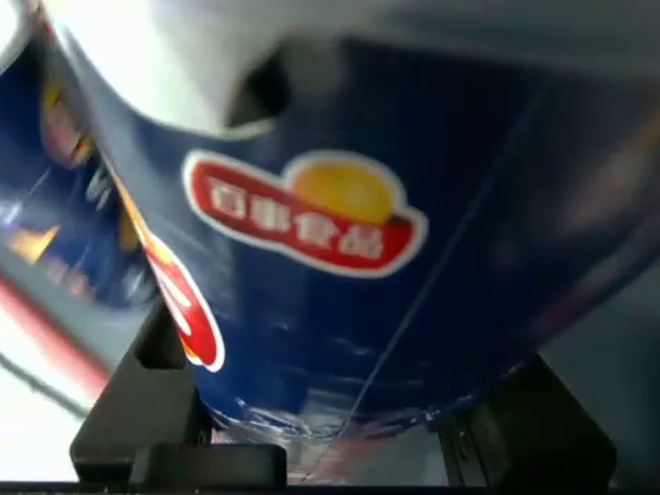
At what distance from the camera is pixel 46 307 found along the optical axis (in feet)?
1.037

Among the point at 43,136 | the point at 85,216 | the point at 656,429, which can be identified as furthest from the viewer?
the point at 656,429

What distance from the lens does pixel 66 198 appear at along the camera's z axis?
0.224 m

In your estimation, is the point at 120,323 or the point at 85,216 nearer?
the point at 85,216

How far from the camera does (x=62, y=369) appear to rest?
30.1cm

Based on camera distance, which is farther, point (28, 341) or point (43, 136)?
point (28, 341)

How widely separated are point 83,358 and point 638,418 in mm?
370

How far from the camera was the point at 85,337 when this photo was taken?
12.04 inches

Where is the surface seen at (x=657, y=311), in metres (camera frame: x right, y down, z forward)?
(0.234, 0.046, 0.349)

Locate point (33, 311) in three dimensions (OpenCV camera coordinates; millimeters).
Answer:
(-220, 48, 316)

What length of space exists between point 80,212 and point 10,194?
35 mm

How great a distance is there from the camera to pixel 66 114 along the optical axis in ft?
0.651

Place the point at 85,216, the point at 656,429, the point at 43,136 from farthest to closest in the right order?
the point at 656,429 → the point at 85,216 → the point at 43,136

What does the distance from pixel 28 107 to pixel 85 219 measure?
73 millimetres

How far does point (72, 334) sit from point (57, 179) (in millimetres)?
143

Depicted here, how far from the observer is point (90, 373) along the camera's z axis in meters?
0.300

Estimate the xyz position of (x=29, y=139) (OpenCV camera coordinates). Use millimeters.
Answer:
(-135, -49, 191)

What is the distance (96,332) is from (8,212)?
12.2 cm

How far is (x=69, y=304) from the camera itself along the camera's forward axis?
12.47 inches

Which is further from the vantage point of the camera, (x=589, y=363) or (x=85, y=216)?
(x=589, y=363)

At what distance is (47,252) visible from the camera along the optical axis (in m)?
0.250

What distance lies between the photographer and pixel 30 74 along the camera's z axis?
0.175m

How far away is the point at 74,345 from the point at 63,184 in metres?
0.141
